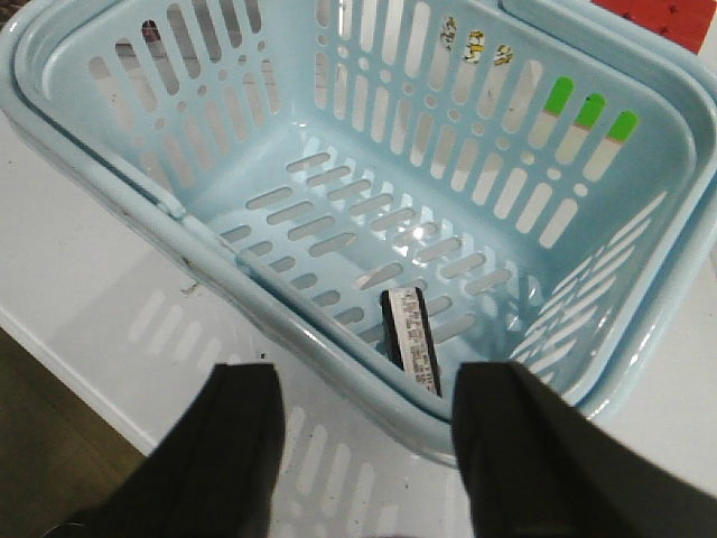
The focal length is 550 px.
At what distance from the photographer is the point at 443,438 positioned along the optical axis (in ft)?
0.595

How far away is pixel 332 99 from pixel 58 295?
0.825 ft

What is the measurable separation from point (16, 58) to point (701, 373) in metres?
0.455

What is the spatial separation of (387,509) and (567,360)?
0.182m

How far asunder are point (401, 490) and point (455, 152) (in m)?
0.228

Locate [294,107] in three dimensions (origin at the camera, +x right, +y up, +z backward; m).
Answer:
(-0.050, 0.123, -0.457)

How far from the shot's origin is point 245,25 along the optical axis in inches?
14.66

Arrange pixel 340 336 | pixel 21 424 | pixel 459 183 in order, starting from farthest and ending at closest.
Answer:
pixel 21 424
pixel 459 183
pixel 340 336

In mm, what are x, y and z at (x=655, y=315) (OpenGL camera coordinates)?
(110, -22, -204)

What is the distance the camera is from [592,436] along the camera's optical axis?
0.271 ft

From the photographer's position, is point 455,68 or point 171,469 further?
point 455,68

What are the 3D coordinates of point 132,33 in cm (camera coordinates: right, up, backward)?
(-12.0, 12.1, -30.2)

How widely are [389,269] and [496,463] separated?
1.081 ft

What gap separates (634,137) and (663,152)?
20mm

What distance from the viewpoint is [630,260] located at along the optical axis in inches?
9.49

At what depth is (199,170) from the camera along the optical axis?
41.2cm

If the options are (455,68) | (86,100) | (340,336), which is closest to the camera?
(340,336)

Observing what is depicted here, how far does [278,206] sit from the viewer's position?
0.433 meters

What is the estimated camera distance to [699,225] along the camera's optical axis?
22.4cm

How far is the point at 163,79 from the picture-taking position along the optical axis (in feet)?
1.140

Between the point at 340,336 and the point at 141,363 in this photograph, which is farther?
the point at 141,363

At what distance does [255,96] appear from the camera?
420 mm

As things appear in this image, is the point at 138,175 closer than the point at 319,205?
Yes
